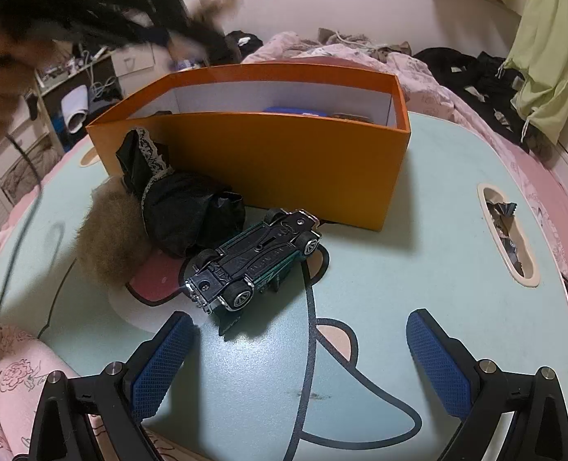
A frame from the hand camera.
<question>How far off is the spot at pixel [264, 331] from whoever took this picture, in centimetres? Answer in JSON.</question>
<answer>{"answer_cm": 11.1}</answer>
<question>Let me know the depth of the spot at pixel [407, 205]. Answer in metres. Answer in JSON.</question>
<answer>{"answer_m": 0.160}</answer>
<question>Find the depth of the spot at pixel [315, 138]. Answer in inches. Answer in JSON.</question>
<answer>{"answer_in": 4.5}</answer>
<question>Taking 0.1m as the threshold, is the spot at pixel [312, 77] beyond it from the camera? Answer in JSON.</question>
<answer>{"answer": true}</answer>
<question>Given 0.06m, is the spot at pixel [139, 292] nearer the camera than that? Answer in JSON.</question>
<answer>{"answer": false}</answer>
